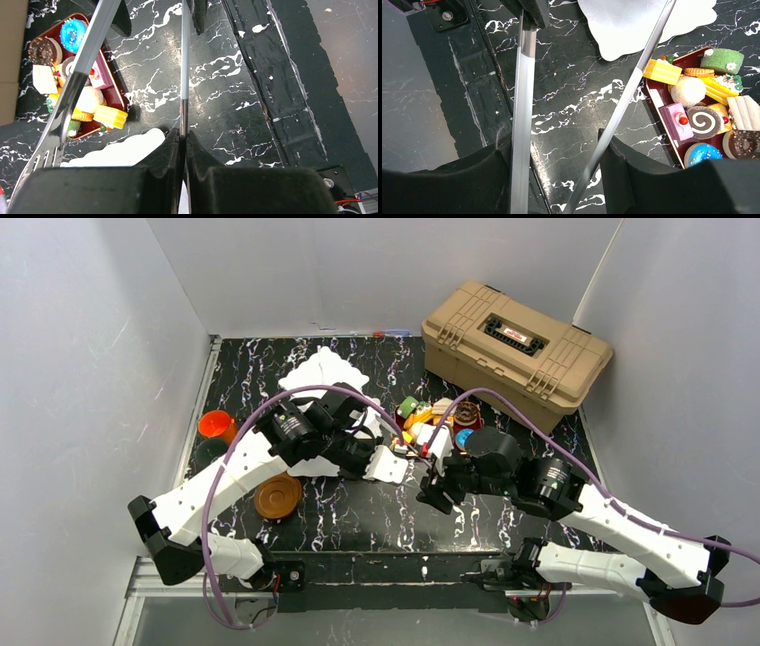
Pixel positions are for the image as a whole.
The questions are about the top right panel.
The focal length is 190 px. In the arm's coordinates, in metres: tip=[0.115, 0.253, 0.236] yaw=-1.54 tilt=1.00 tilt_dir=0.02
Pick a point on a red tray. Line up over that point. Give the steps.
Red tray: at (654, 98)
Where the gripper would land: (564, 133)
Offset right in the image ≈ 0.176 m
Offset up in the image ≈ 0.068 m
Image right, in the arm's axes = (cos(yaw), sin(yaw)) = (cos(-1.54), sin(-1.54)) = (0.031, -1.000)
Image up, in the arm's axes = (-sin(yaw), cos(yaw)) = (1.000, 0.031)
Move = offset right × image right + offset up × image up = 0.176 × (0.031, -1.000) + 0.068 × (1.000, 0.031) = (0.073, -0.174) m
Goal = tip + move = (0.115, 0.253) + (0.073, -0.174) = (0.188, 0.079) m
Distance to move = √(0.073² + (-0.174)²) = 0.189 m
Lined up to begin with (within 0.02 m)? 0.189 ≥ 0.02, so no
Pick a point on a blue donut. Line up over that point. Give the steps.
Blue donut: at (700, 153)
Where the gripper would land: (564, 133)
Offset right in the image ≈ 0.245 m
Offset up in the image ≈ -0.040 m
Image right, in the arm's axes = (cos(yaw), sin(yaw)) = (cos(-1.54), sin(-1.54)) = (0.031, -1.000)
Image up, in the arm's axes = (-sin(yaw), cos(yaw)) = (1.000, 0.031)
Move = offset right × image right + offset up × image up = 0.245 × (0.031, -1.000) + (-0.040) × (1.000, 0.031) = (-0.032, -0.246) m
Goal = tip + move = (0.115, 0.253) + (-0.032, -0.246) = (0.083, 0.007) m
Distance to move = √((-0.032)² + (-0.246)²) = 0.248 m
Lined up to begin with (within 0.02 m)? 0.248 ≥ 0.02, so no
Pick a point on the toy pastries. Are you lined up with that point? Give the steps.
Toy pastries: at (673, 120)
Where the gripper would land: (564, 133)
Offset right in the image ≈ 0.196 m
Offset up in the image ≈ 0.021 m
Image right, in the arm's axes = (cos(yaw), sin(yaw)) = (cos(-1.54), sin(-1.54)) = (0.031, -1.000)
Image up, in the arm's axes = (-sin(yaw), cos(yaw)) = (1.000, 0.031)
Move = offset right × image right + offset up × image up = 0.196 × (0.031, -1.000) + 0.021 × (1.000, 0.031) = (0.027, -0.195) m
Goal = tip + move = (0.115, 0.253) + (0.027, -0.195) = (0.142, 0.058) m
Distance to move = √(0.027² + (-0.195)²) = 0.197 m
Lined up (within 0.02 m)? 0.197 ≥ 0.02, so no
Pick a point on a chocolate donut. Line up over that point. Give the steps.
Chocolate donut: at (743, 143)
Where the gripper would land: (564, 133)
Offset right in the image ≈ 0.326 m
Offset up in the image ≈ -0.022 m
Image right, in the arm's axes = (cos(yaw), sin(yaw)) = (cos(-1.54), sin(-1.54)) = (0.031, -1.000)
Image up, in the arm's axes = (-sin(yaw), cos(yaw)) = (1.000, 0.031)
Move = offset right × image right + offset up × image up = 0.326 × (0.031, -1.000) + (-0.022) × (1.000, 0.031) = (-0.012, -0.327) m
Goal = tip + move = (0.115, 0.253) + (-0.012, -0.327) = (0.103, -0.074) m
Distance to move = √((-0.012)² + (-0.327)²) = 0.327 m
Lined up to begin with (within 0.02 m)? 0.327 ≥ 0.02, so no
